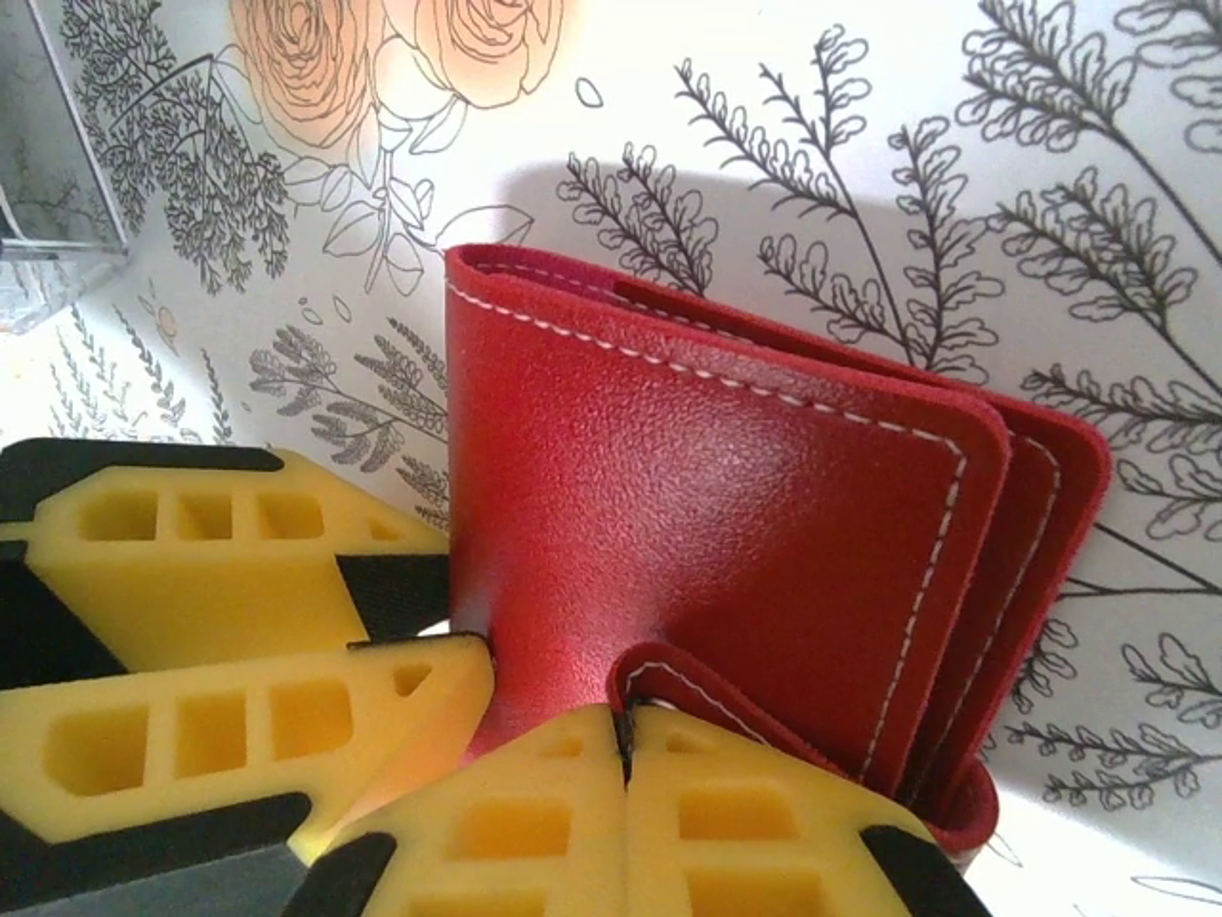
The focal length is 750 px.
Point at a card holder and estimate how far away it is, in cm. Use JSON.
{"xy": [842, 526], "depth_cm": 7.2}
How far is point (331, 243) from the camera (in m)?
0.13
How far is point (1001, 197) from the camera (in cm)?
7.0
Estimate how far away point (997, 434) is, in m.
0.06
